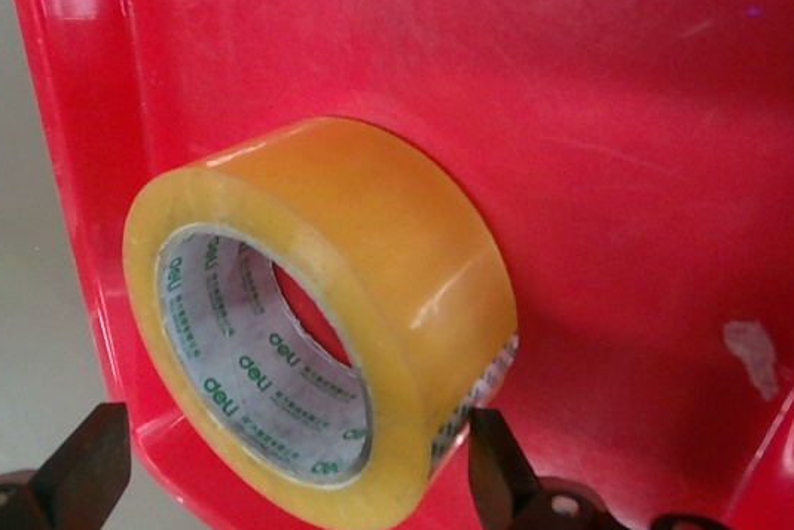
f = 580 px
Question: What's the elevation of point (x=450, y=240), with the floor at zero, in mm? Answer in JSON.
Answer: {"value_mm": 21}

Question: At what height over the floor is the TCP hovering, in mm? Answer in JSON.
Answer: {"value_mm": 45}

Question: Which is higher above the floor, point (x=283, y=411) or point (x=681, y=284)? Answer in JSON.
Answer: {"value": "point (x=283, y=411)"}

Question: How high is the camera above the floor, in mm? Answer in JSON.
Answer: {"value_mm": 136}

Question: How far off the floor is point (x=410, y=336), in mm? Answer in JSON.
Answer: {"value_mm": 49}

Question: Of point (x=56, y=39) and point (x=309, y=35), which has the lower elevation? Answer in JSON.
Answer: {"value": "point (x=309, y=35)"}

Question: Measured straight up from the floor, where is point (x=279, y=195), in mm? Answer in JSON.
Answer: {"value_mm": 51}

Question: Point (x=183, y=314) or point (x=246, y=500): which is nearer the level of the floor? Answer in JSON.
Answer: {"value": "point (x=246, y=500)"}

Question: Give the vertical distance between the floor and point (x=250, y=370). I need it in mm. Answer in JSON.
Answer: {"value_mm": 32}

